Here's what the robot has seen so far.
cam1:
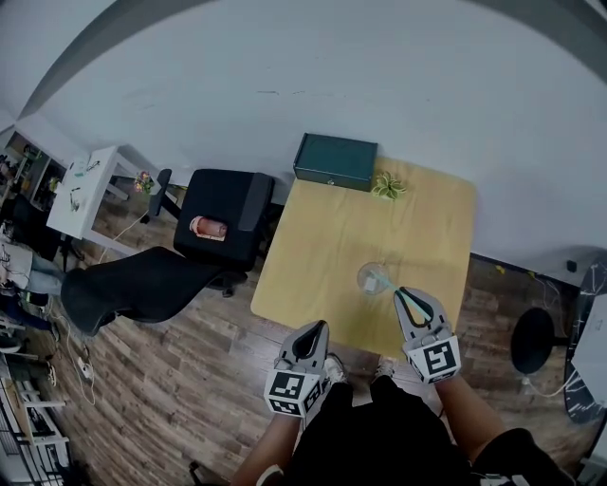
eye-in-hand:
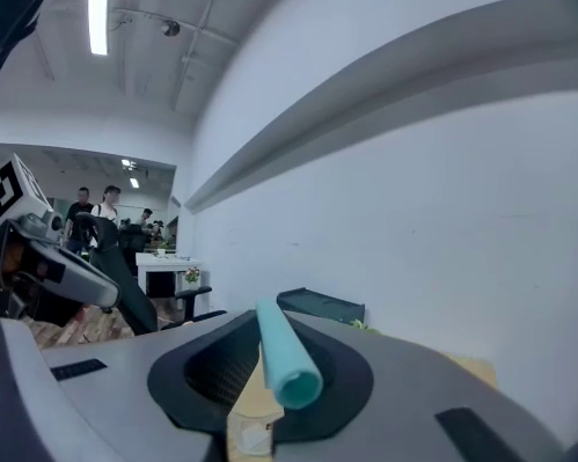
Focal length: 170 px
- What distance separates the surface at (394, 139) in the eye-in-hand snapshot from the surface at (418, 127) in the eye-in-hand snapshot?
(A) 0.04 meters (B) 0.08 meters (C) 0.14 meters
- B
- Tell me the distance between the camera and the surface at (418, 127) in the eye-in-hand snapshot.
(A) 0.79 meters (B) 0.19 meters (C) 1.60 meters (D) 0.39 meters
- D
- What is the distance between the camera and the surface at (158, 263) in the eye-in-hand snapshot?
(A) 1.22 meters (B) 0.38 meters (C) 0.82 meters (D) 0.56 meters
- A
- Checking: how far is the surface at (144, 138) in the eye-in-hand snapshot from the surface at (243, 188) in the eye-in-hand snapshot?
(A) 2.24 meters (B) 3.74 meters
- A
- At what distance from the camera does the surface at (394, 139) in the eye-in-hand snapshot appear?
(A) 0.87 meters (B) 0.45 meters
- B
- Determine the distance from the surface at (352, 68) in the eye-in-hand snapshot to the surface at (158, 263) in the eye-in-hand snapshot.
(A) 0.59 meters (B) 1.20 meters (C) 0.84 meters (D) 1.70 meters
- D
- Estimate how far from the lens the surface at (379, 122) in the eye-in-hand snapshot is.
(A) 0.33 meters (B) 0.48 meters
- B
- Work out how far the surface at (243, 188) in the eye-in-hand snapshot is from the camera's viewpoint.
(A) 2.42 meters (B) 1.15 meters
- B
